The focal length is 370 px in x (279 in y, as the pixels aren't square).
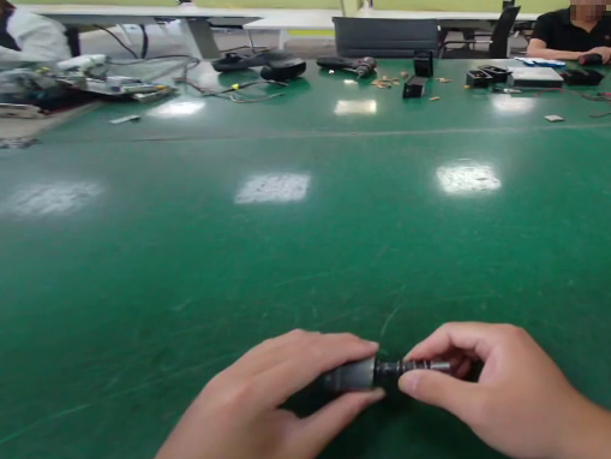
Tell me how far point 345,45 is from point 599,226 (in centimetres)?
151.2

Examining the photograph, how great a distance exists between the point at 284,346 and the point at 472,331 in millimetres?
127

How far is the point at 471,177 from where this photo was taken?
0.547m

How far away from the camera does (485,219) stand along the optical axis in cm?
46.1

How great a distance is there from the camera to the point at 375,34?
1417 mm

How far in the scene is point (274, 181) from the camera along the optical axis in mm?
639

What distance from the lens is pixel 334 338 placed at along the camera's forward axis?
0.309 m

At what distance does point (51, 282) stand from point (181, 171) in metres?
0.271

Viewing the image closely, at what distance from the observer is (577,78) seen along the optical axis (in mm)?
815

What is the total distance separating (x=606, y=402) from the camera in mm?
273

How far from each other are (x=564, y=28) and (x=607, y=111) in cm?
101.1

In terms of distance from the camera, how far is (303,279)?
17.76 inches

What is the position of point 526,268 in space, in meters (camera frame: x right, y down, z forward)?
(0.234, 0.067, 0.385)

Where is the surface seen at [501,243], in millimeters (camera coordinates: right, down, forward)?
(225, 33, 422)

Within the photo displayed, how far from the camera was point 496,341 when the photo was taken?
261mm

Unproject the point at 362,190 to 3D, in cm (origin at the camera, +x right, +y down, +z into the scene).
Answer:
(7.9, -7.2, 57.0)
